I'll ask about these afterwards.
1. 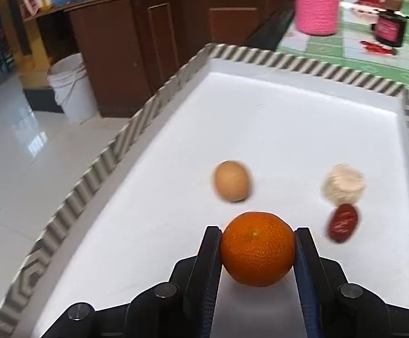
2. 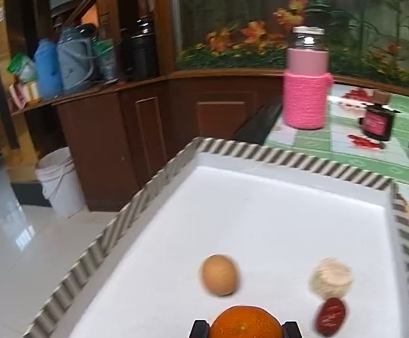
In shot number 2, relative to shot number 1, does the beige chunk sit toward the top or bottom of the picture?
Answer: bottom
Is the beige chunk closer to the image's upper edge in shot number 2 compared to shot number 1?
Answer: no
